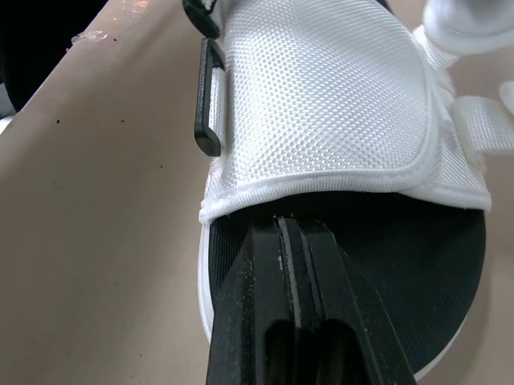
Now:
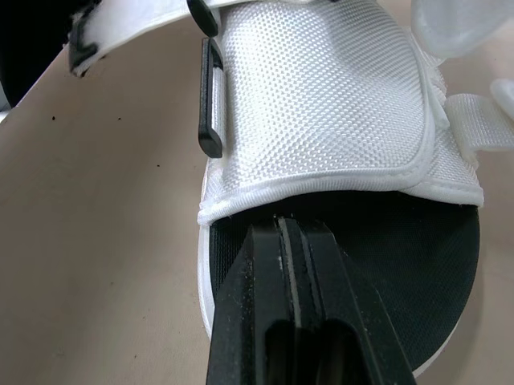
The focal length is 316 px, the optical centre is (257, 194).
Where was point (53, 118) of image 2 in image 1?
[57, 121]
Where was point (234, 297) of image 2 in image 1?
on the gripper
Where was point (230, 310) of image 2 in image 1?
on the gripper
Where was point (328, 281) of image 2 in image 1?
on the gripper
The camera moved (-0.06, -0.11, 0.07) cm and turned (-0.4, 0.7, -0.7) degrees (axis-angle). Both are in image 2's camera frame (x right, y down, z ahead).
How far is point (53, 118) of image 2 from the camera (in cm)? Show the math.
Same point in image 1: (57, 121)
Lens distortion: small
Corrected for the turn = (57, 121) rotated by (0.4, -0.7, 0.7) degrees = (52, 116)
Parallax in y = 116 - 118 = -2 px, too small to triangulate
Depth ~ 15.4 cm
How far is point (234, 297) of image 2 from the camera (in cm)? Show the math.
Same point in image 1: it moves with the camera, so can't triangulate
Depth ~ 6.4 cm
